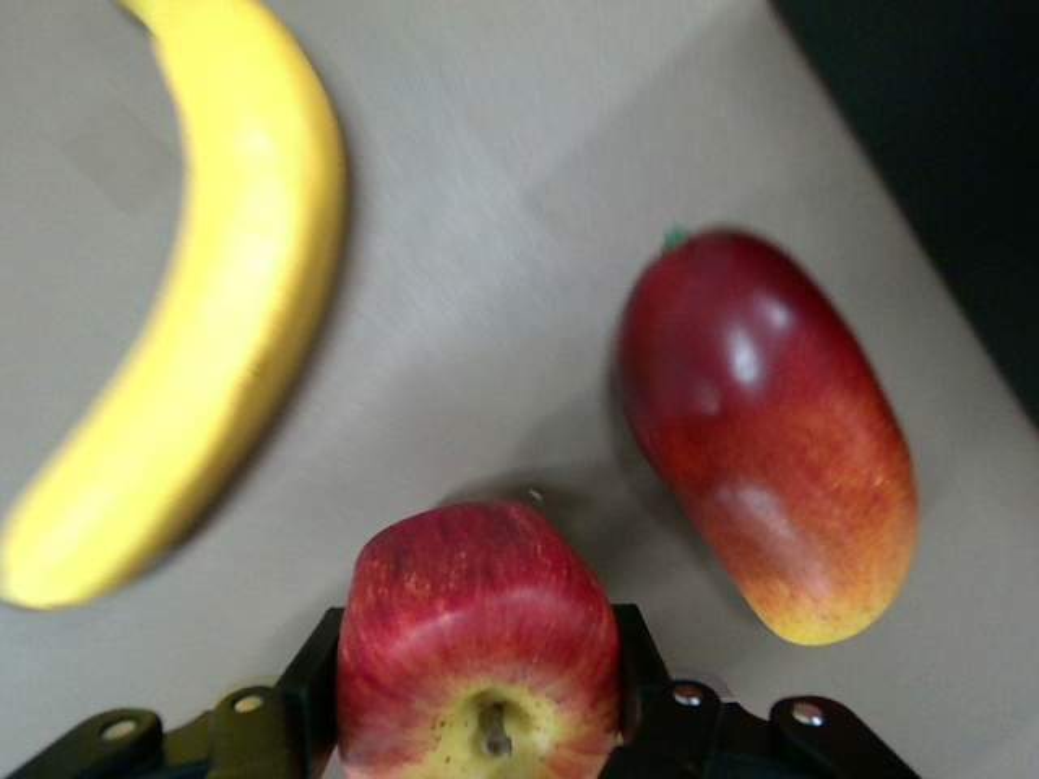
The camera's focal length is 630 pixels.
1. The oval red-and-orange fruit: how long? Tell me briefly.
close to 111 mm
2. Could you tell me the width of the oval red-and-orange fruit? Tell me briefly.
Approximately 59 mm.
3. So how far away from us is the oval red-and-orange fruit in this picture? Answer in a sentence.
The depth is 152 mm.
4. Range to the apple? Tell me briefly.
Roughly 128 mm.
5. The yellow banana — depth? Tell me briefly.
Roughly 161 mm from the viewpoint.
